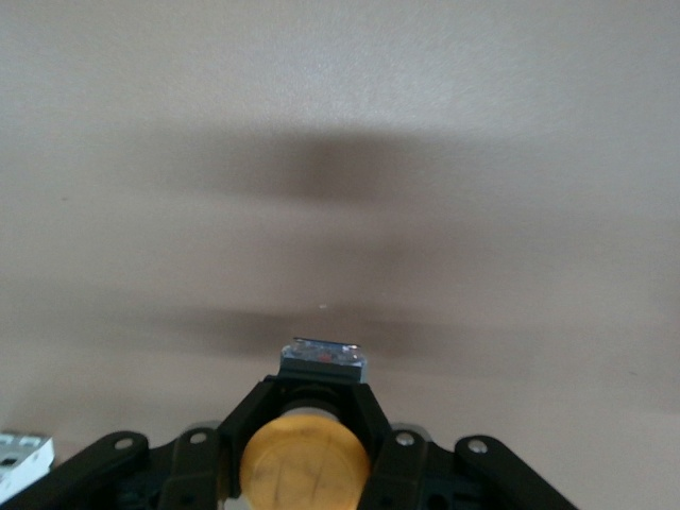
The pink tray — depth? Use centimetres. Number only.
Not in this picture.
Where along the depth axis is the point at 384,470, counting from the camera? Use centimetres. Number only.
9.7
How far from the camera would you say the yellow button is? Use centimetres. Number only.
12.0
